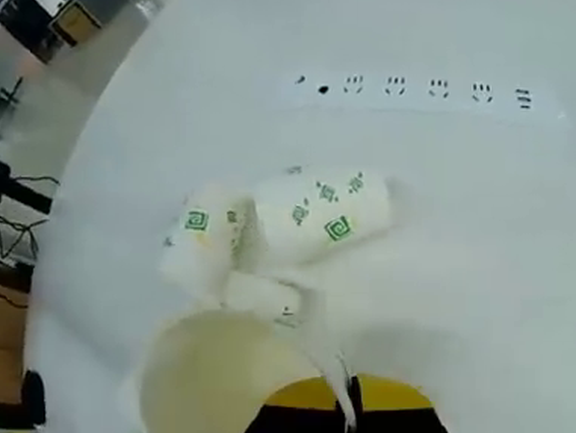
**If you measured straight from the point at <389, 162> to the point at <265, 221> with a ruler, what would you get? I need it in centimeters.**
11.9

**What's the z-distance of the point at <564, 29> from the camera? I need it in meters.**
0.220

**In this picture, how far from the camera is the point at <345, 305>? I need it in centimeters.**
22.4

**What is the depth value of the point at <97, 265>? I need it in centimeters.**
35.6

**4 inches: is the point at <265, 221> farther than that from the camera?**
yes

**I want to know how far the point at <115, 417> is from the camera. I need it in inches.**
10.8

